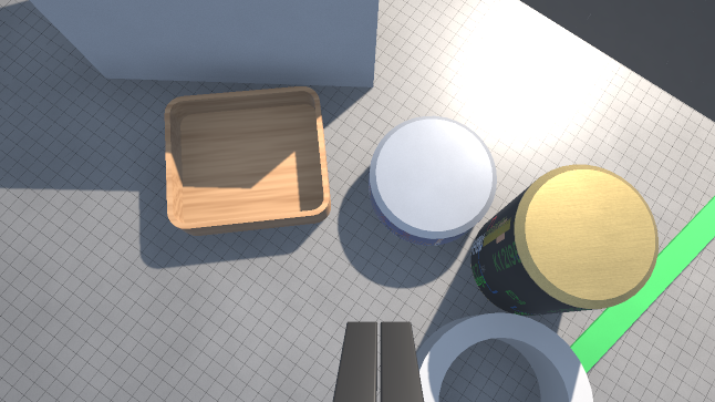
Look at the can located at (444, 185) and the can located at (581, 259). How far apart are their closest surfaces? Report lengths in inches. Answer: around 0.2 in
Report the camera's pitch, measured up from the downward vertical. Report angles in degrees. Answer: around 14°
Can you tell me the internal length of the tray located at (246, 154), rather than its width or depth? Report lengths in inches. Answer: around 3.8 in
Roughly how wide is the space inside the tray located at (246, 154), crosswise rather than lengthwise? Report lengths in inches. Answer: around 3.4 in
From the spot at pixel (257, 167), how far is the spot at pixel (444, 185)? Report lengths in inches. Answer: around 5.2 in
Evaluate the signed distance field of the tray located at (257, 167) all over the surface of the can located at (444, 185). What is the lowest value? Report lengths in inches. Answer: around 1.1 in
